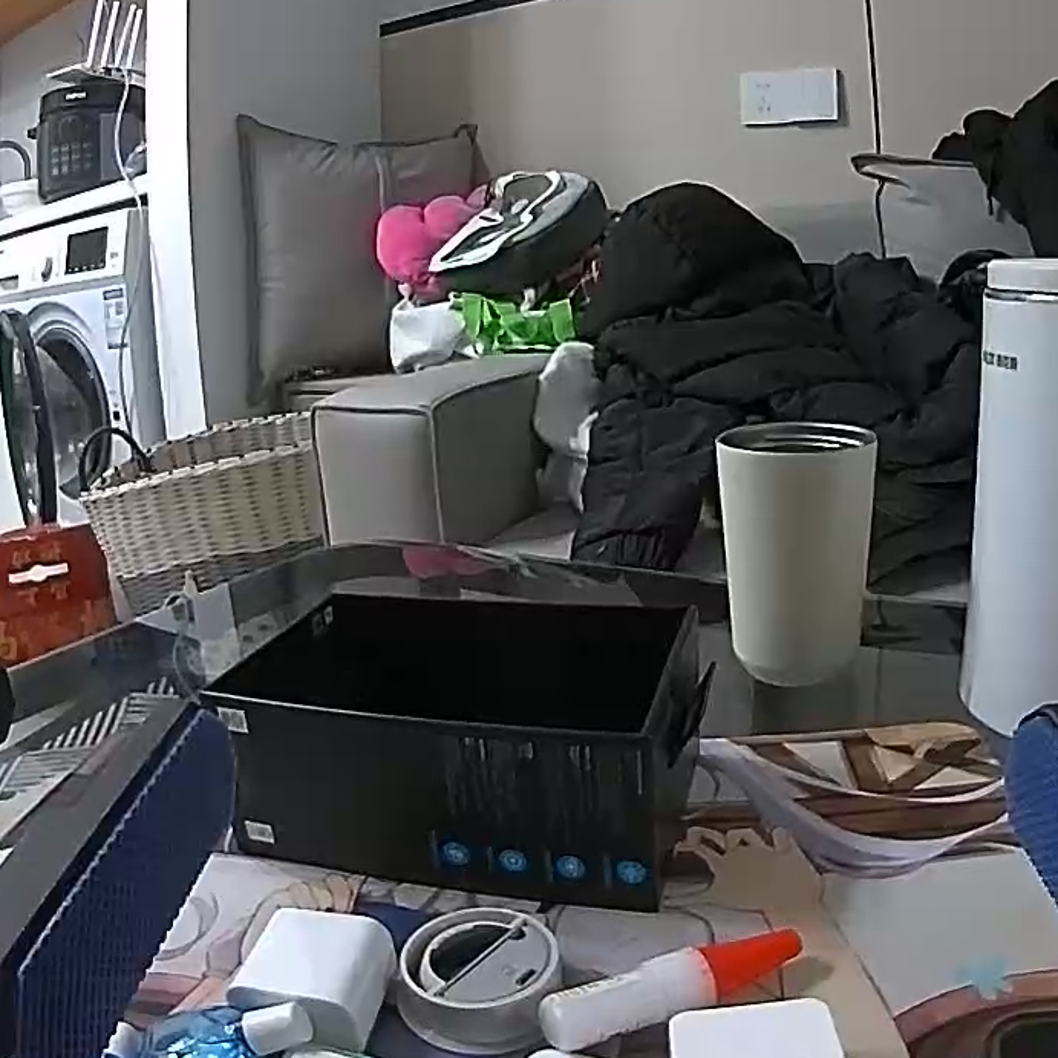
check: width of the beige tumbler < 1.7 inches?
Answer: No
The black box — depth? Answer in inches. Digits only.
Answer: 11.8
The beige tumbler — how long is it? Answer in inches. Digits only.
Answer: 5.6
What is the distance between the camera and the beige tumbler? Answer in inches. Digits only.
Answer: 17.7
